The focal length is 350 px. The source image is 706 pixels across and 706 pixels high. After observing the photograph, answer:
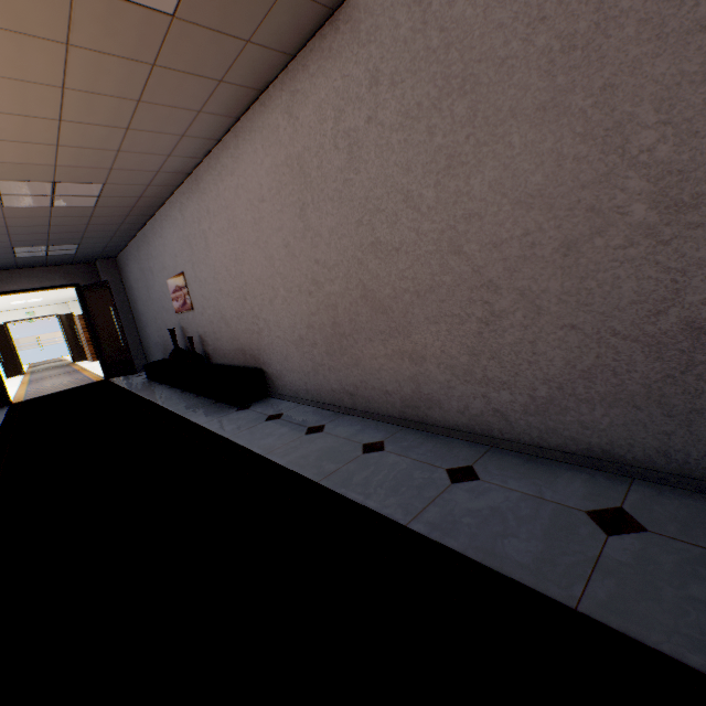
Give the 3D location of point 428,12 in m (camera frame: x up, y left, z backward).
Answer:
(1.87, -0.42, -1.94)

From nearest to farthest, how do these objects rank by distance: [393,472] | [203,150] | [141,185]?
[393,472] → [203,150] → [141,185]

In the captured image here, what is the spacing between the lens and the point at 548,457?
82.7 inches

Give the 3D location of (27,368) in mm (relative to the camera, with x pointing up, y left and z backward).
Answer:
(-930, 18945, -20516)

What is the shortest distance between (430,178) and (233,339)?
370cm

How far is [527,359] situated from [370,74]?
2081 mm

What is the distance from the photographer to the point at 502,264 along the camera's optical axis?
2.01m

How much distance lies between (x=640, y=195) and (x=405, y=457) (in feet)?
6.19

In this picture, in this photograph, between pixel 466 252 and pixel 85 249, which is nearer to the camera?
pixel 466 252

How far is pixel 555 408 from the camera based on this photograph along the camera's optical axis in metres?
2.01

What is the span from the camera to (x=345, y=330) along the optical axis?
318 cm

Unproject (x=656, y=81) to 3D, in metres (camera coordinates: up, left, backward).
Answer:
(1.07, -1.20, -1.39)

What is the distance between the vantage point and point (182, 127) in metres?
3.44

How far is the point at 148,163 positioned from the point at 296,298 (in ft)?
8.07

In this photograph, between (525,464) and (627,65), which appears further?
(525,464)

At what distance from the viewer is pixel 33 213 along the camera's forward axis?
493 cm

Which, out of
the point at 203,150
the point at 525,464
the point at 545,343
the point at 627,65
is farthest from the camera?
the point at 203,150

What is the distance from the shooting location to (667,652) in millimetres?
1040

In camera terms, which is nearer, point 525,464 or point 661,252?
point 661,252

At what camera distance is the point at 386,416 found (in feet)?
10.0

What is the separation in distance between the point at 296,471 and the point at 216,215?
135 inches

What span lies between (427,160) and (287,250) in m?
1.74

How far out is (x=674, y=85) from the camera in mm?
1359
